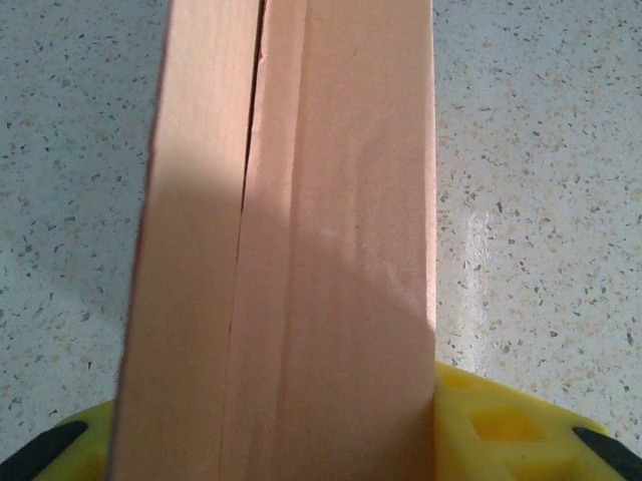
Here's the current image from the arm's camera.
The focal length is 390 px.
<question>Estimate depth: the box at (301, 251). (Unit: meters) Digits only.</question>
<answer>0.074</answer>
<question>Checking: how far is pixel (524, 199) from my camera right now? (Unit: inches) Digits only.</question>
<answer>7.7</answer>
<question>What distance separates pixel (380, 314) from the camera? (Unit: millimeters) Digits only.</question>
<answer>73</answer>
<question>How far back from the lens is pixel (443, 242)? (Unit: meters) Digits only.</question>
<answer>0.188</answer>
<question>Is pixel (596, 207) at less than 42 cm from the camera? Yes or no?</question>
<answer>yes</answer>
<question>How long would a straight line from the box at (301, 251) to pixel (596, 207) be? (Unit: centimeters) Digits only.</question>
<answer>19.3</answer>
